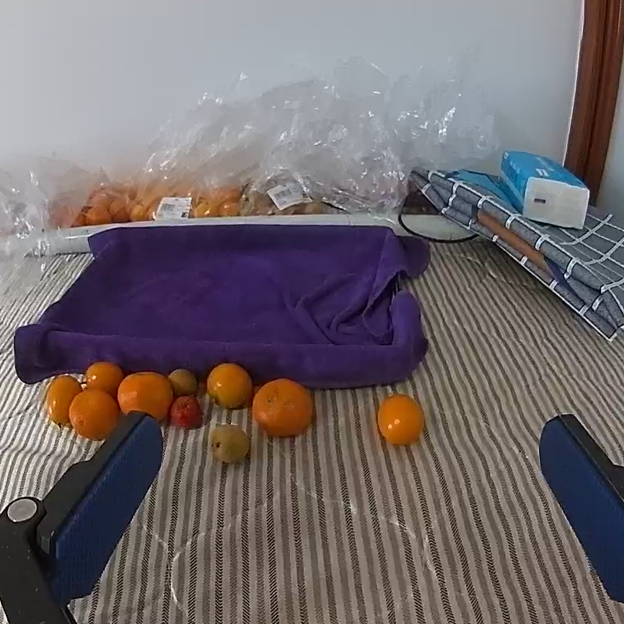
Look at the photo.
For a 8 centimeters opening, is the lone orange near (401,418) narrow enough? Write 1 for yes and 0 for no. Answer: 1
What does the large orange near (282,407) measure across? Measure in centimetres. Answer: 4.4
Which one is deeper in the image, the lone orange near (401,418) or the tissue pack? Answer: tissue pack
